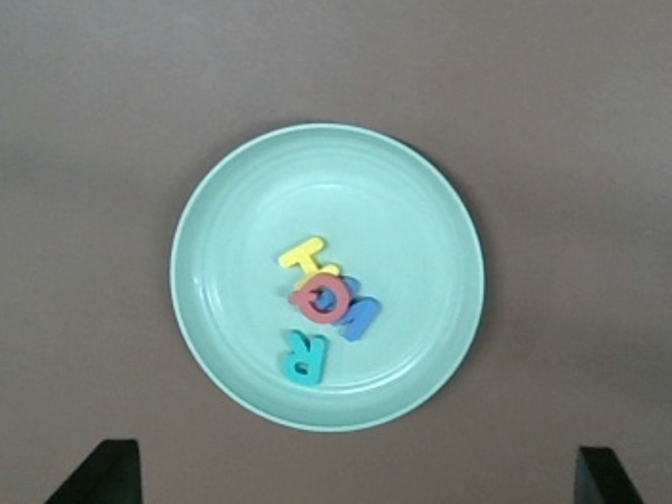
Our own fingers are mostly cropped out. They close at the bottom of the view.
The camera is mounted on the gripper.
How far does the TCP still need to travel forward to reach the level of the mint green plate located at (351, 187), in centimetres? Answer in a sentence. Along the gripper's pointing direction, the mint green plate located at (351, 187) lies ahead of the fingertips by 32 cm.
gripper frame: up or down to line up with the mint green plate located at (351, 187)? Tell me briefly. You'd move up.
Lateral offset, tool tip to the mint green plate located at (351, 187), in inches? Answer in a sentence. The off-center distance of the mint green plate located at (351, 187) from the gripper centerline is 1 in to the left.
